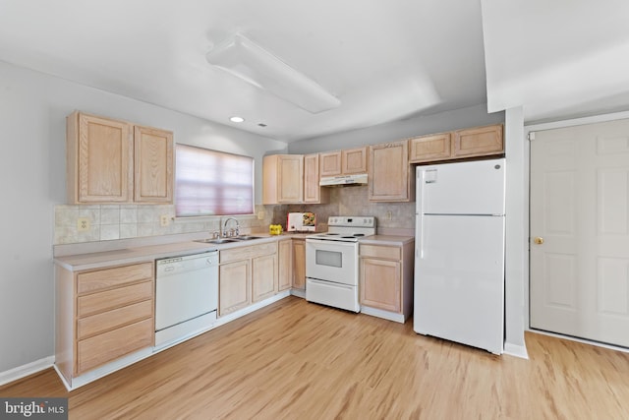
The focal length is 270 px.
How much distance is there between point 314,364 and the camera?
2309 millimetres

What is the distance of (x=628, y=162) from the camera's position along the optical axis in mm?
2465

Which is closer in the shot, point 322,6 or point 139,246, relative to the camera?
point 322,6

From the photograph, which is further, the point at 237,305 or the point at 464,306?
the point at 237,305

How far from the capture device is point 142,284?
2332mm

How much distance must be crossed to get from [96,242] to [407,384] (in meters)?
2.99

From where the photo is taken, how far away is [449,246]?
263 centimetres

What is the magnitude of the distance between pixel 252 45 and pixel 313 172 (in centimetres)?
246

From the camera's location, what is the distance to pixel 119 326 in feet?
7.17

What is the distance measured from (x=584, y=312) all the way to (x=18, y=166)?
5220 mm

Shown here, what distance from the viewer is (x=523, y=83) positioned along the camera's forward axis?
6.53 feet

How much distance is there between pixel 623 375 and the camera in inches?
83.9

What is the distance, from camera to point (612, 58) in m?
1.63

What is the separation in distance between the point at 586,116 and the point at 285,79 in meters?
2.92

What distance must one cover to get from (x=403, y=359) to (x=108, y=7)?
10.7 ft

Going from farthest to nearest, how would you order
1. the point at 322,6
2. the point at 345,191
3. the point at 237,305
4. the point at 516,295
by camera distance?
the point at 345,191, the point at 237,305, the point at 516,295, the point at 322,6

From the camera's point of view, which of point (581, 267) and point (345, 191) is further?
point (345, 191)

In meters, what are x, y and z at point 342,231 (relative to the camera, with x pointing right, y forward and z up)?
(0.43, 4.12, -0.33)

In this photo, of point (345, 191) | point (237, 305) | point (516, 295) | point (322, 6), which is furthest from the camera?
point (345, 191)

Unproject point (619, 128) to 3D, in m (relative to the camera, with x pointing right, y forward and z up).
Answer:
(2.82, 2.50, 0.76)

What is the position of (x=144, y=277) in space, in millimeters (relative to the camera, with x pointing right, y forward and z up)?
(-1476, 2348, -590)

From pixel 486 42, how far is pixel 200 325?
3284mm

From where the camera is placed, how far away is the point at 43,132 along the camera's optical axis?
7.47ft
